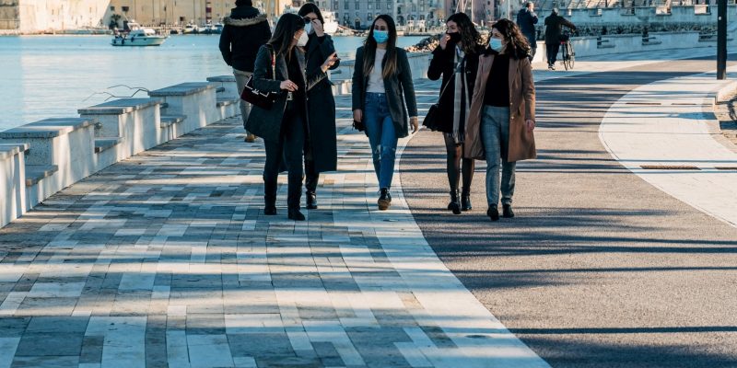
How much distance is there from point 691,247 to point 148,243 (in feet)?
12.7

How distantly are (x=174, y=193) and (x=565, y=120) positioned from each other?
9.69 metres

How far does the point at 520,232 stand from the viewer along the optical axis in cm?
1034

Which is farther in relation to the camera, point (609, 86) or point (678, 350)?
point (609, 86)

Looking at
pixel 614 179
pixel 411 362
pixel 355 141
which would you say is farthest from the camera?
pixel 355 141

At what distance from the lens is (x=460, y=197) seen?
1182 centimetres

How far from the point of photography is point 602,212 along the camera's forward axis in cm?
1133

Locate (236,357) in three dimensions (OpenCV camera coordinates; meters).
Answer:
(-0.64, 0.84, 6.47)

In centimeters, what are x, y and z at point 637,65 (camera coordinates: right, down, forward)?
(789, -347, 3934)

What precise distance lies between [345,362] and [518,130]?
490cm

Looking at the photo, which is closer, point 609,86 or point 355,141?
point 355,141

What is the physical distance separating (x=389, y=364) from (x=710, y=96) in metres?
20.7

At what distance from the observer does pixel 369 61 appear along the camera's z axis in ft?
37.0

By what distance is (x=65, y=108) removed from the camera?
4291 cm

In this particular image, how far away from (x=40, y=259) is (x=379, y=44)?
3642mm

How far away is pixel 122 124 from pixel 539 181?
16.1 feet

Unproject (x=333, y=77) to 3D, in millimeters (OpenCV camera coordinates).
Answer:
(-767, -2362, 29828)

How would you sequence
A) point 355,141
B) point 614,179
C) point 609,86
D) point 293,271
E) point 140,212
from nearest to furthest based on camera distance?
point 293,271, point 140,212, point 614,179, point 355,141, point 609,86

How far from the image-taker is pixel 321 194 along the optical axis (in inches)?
489

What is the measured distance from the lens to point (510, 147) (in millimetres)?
10953

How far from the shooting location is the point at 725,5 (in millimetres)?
29344

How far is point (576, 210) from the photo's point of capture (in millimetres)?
11461

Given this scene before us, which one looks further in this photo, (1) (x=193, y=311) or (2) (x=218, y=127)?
(2) (x=218, y=127)
